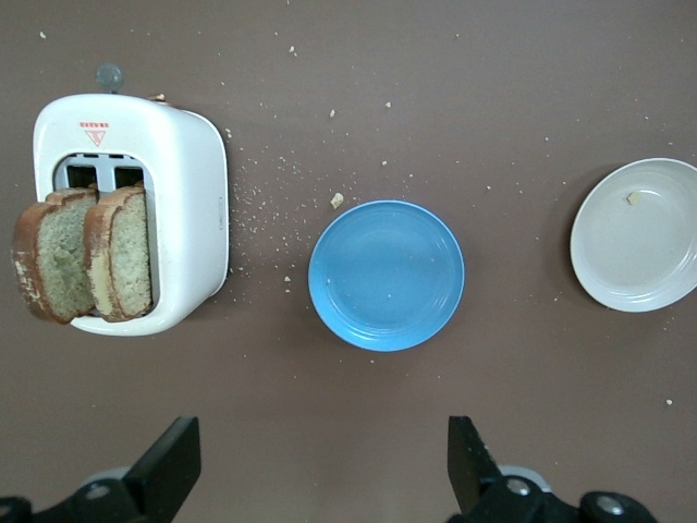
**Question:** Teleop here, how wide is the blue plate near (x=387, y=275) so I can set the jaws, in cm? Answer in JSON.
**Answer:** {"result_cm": 19.9}

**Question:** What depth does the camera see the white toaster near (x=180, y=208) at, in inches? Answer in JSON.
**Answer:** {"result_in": 15.1}

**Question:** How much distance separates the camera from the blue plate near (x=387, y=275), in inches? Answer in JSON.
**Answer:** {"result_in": 21.9}

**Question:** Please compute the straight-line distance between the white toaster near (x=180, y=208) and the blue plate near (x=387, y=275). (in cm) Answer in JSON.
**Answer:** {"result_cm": 27.4}

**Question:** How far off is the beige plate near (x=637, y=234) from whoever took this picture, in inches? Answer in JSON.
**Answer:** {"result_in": 21.4}

